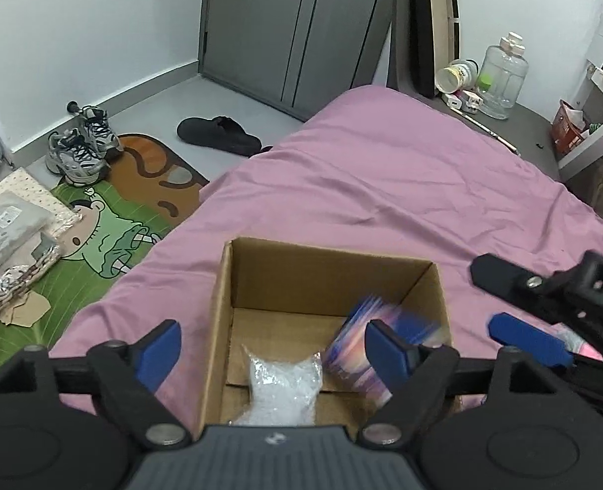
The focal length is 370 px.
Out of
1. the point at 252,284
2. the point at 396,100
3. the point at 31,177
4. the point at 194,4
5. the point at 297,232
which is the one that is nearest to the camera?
the point at 252,284

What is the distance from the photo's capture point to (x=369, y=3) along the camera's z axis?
993mm

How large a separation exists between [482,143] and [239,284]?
520 mm

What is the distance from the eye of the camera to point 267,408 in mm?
235

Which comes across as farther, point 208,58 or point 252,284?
point 208,58

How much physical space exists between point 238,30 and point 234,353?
4.543ft

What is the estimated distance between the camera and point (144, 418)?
62 millimetres

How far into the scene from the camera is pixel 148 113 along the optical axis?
1235 millimetres

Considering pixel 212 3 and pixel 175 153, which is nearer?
pixel 175 153

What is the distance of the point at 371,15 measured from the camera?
3.330 feet

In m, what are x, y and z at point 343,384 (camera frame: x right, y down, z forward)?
(0.035, 0.110, 0.279)

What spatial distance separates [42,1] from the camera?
70.9 centimetres

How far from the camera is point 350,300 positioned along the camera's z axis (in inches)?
11.79

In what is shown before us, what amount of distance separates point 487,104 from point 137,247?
0.950 meters

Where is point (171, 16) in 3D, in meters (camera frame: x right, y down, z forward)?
(-0.489, -0.884, 1.171)

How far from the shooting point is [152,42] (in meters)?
1.177

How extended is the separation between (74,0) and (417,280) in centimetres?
122.4

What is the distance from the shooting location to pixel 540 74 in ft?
2.790

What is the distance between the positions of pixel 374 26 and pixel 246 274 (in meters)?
1.091

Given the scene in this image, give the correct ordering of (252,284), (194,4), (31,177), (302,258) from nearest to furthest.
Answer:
(302,258) → (252,284) → (31,177) → (194,4)

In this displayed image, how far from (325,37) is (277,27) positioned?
200 mm

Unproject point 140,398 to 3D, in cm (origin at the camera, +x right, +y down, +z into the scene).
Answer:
(-3.3, 3.3, 6.8)

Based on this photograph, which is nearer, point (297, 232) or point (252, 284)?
point (252, 284)
